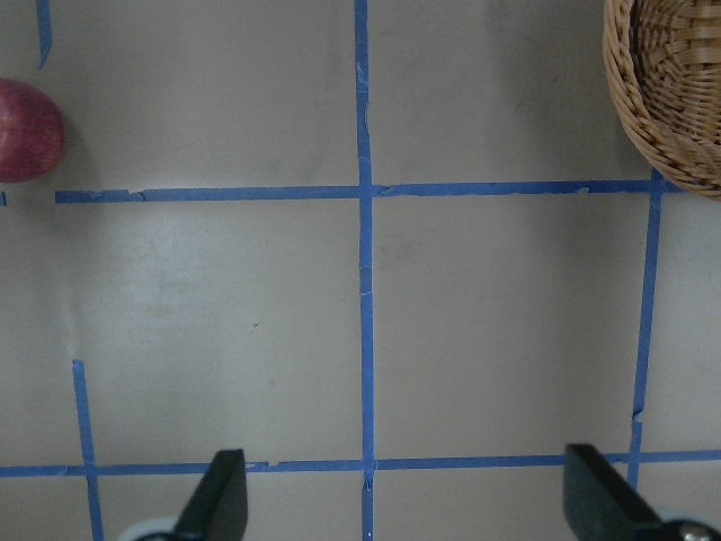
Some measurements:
Figure out if the end effector must move up or down in its own image frame to point at the red apple. -> up
How far is the wicker basket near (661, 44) from the end of the gripper fingers? I need it in centimeters. Don't use digits. -> thirty-nine centimetres
Sideways, where's the red apple compared to the fingertips? I need it in centimeters. Don't use digits. -> left: twenty-four centimetres
